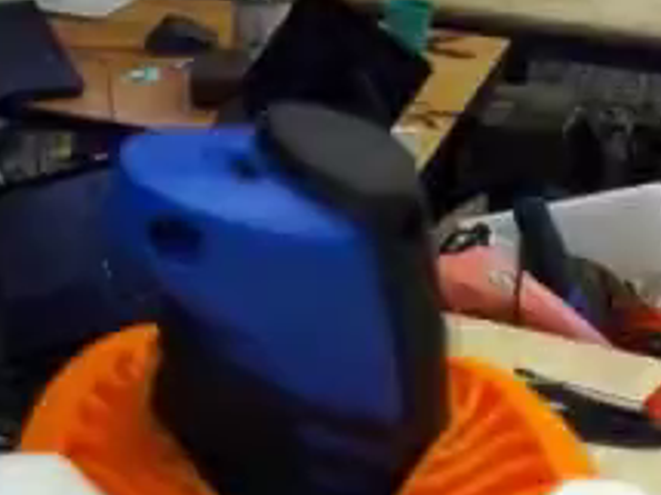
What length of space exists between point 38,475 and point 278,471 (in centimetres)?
3.5

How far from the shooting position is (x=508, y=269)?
1107 mm

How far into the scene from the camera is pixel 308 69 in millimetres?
1112

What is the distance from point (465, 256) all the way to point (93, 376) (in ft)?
3.161

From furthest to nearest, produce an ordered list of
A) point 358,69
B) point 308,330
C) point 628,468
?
point 358,69 > point 628,468 > point 308,330

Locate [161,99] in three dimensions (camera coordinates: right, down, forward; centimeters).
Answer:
(-25.3, -21.9, 167.8)

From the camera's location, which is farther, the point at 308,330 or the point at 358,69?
the point at 358,69

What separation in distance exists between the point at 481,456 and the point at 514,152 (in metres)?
2.760

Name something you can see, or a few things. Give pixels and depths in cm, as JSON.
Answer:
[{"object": "blue handle", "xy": [284, 290], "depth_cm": 15.2}]

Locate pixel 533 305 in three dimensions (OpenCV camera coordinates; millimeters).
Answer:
(194, 57, 1092)

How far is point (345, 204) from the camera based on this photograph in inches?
5.95

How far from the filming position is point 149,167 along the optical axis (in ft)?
0.503

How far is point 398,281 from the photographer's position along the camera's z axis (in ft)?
0.506

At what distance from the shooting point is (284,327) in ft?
0.508

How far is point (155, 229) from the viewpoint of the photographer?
0.498 feet

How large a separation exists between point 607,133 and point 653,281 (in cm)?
185.2

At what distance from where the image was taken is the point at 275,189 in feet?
0.508

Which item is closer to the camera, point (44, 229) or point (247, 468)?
point (247, 468)
